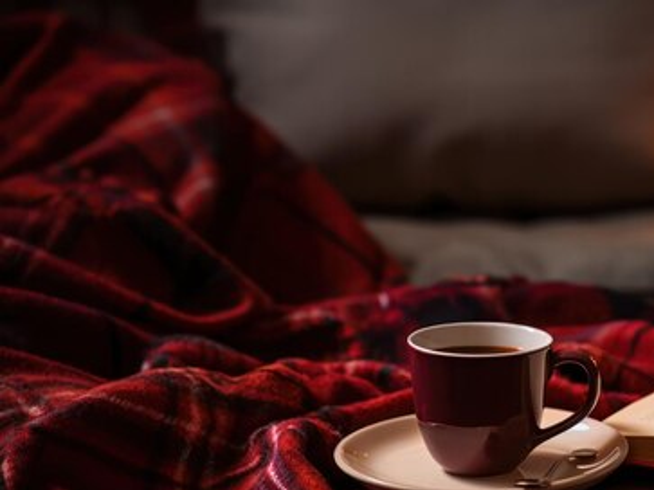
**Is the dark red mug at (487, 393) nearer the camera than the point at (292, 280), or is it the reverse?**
The dark red mug at (487, 393) is in front.

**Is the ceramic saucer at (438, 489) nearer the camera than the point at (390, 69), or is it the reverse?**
The ceramic saucer at (438, 489) is in front.

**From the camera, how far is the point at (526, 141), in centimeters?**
About 203 cm from the camera.

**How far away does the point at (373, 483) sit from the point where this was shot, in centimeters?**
116 cm, roughly.

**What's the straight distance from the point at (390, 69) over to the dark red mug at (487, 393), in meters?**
~0.91 m

